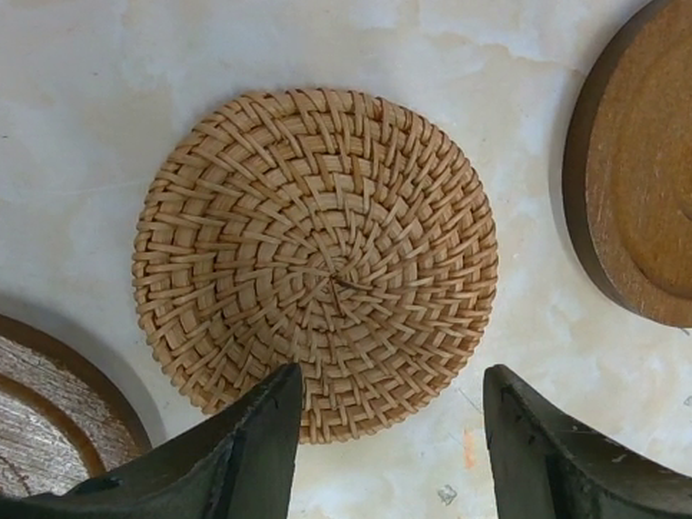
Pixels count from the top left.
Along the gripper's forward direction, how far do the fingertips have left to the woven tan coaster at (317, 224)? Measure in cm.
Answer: 2.6
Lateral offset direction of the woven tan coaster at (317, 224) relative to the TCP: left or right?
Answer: left
